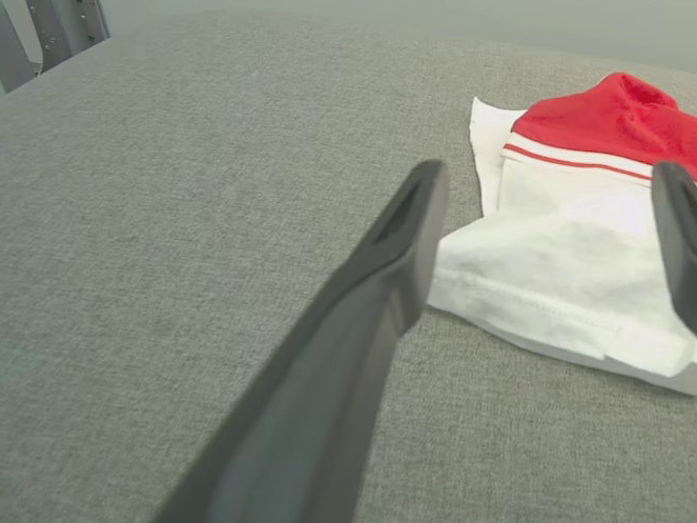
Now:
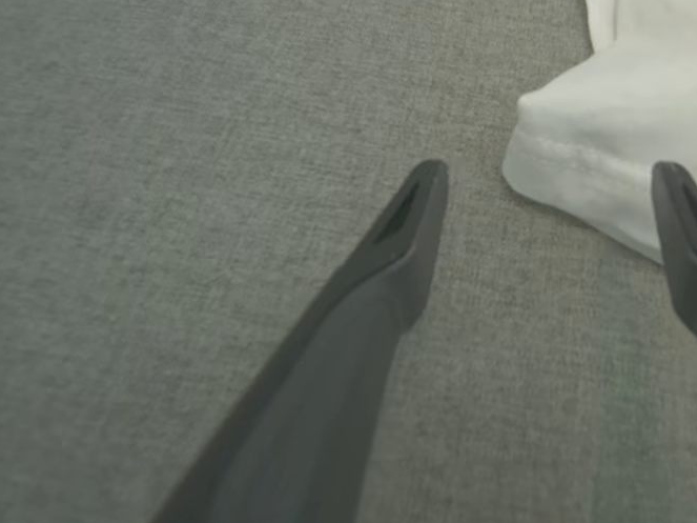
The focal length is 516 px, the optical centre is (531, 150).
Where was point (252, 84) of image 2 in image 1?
[265, 246]
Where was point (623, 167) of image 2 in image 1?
[487, 283]
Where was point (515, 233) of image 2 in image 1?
[426, 330]
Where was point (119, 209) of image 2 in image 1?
[180, 323]
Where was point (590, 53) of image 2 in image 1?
[479, 218]
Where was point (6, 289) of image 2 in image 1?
[107, 372]
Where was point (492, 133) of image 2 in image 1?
hidden
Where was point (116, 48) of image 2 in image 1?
[177, 226]
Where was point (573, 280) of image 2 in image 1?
[461, 357]
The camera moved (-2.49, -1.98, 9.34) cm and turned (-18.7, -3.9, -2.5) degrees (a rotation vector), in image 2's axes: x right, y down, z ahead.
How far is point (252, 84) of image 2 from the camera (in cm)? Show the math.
Same point in image 1: (265, 246)
Lens distortion: small
Without the rotation = (265, 246) rotated by (18.7, 3.9, 2.5) degrees = (309, 65)
Parallax in x = 309 − 252 = 57 px
Pixels from centre = 309 − 531 = -222 px
Depth = (focal length × move right − pixels from centre × move ahead) / parallax = (516 × (-2.49) − (-222) × 9.34) / 57 = (-1284.84 − (-2073.48)) / 57 = 788.64 / 57 = 13.8 cm
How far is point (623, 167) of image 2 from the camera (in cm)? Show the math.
Same point in image 1: (487, 283)
Lens distortion: small
Without the rotation = (487, 283) rotated by (18.7, 3.9, 2.5) degrees = (521, 110)
Parallax in x = 521 − 623 = -102 px
Pixels from centre = 521 − 531 = -10 px
Depth = (focal length × move right − pixels from centre × move ahead) / parallax = (516 × (-2.49) − (-10) × 9.34) / (-102) = (-1284.84 − (-93.4)) / (-102) = -1191.44 / (-102) = 11.7 cm
